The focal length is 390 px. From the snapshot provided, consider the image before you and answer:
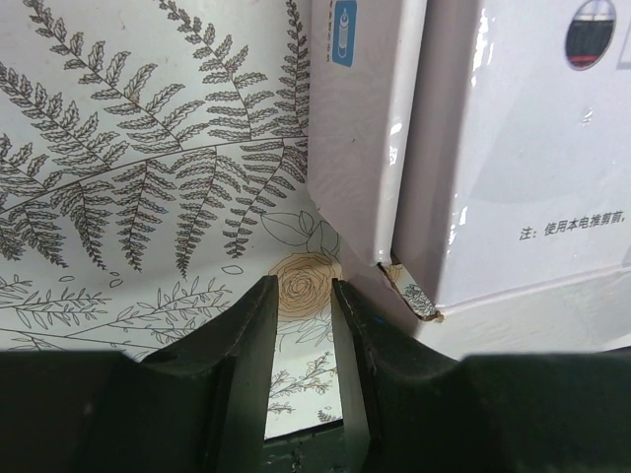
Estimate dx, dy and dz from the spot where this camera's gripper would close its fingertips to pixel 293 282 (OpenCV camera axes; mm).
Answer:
(-5, 2, 33)

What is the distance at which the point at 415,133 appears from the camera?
9.2 centimetres

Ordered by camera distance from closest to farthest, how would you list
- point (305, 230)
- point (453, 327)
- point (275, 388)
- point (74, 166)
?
point (453, 327) → point (74, 166) → point (305, 230) → point (275, 388)

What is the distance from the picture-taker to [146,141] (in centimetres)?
13.0

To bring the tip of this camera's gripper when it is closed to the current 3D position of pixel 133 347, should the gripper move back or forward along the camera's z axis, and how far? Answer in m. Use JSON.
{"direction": "forward", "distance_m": 0.021}

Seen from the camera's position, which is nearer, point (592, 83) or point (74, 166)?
point (592, 83)

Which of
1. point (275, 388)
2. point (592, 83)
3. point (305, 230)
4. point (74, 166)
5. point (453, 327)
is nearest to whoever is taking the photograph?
point (592, 83)

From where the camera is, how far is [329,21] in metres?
0.113

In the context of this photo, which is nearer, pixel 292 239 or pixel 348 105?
pixel 348 105

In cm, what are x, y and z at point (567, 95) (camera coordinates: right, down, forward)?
(5.6, -3.1, 8.3)

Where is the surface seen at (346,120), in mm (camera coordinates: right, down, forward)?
(11, -34, 111)

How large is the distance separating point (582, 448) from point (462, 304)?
0.074 m

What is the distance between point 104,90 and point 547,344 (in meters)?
0.167

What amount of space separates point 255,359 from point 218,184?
0.253 feet

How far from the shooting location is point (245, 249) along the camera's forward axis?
16.5cm

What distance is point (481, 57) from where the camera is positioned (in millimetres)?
75

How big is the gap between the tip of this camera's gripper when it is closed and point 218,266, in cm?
4.0

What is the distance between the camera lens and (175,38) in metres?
0.119

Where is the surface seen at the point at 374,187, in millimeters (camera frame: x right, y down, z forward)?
(17, -14, 100)

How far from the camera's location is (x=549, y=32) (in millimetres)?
76

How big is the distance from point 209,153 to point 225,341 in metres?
0.079

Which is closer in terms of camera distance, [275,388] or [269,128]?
[269,128]

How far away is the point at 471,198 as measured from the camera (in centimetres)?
8.6

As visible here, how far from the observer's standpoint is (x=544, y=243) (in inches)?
3.93

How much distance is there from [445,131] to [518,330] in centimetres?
7.1

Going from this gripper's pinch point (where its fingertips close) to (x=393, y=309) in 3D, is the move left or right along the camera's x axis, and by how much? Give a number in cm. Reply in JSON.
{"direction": "right", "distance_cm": 2.6}

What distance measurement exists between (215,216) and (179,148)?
30mm
